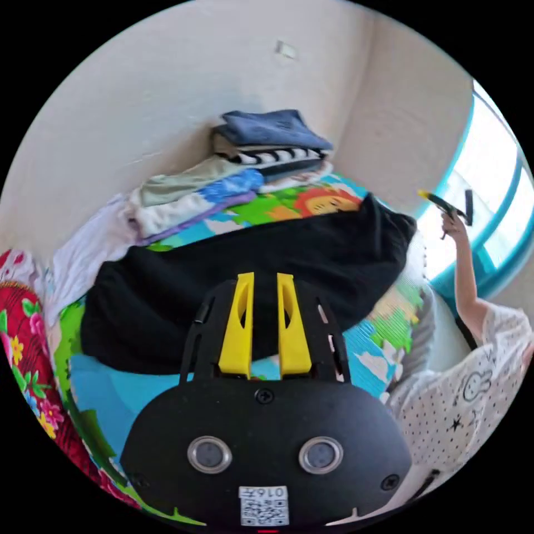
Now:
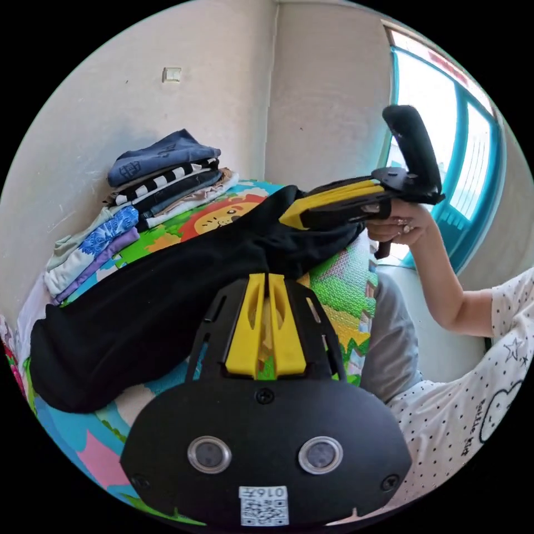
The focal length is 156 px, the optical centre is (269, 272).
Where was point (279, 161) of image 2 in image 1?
[349, 154]
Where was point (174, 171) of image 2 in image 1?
[295, 151]
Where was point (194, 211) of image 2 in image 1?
[299, 190]
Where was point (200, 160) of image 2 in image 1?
[316, 148]
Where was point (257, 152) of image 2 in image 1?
[331, 139]
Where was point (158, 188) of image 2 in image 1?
[282, 161]
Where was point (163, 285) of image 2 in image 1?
[309, 258]
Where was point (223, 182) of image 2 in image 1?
[320, 170]
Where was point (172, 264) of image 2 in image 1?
[311, 242]
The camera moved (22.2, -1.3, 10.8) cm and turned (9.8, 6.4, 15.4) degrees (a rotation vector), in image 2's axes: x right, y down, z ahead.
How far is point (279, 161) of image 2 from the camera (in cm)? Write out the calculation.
Same point in image 1: (349, 154)
Lens distortion: too large to triangulate
Depth ~ 120.2 cm
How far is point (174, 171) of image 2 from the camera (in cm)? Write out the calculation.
Same point in image 1: (295, 151)
Lens distortion: too large to triangulate
Depth ~ 35.6 cm
